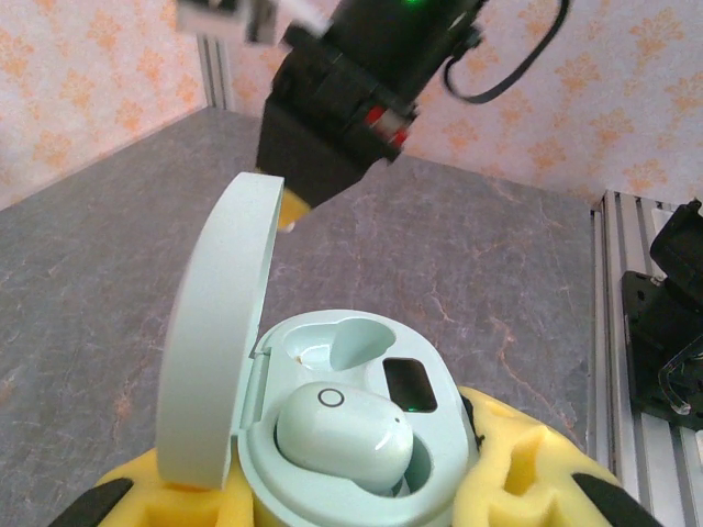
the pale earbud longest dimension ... 2.0cm
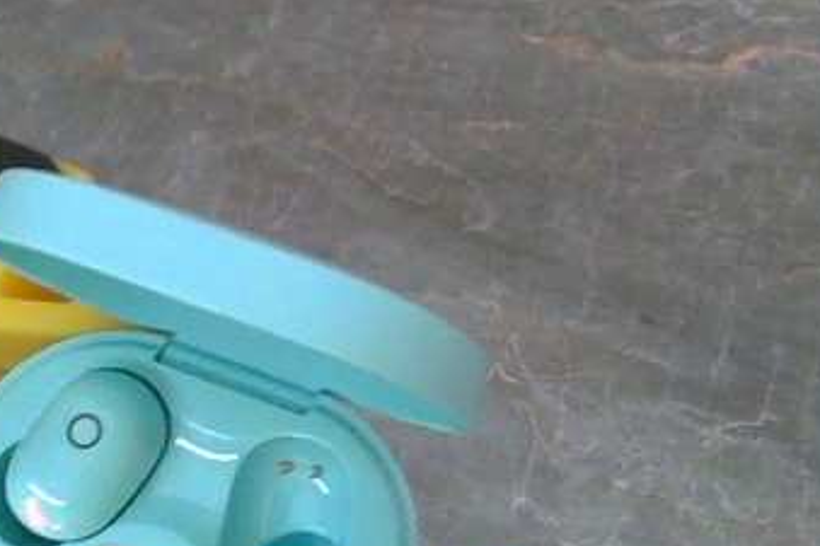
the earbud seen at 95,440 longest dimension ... 2.1cm
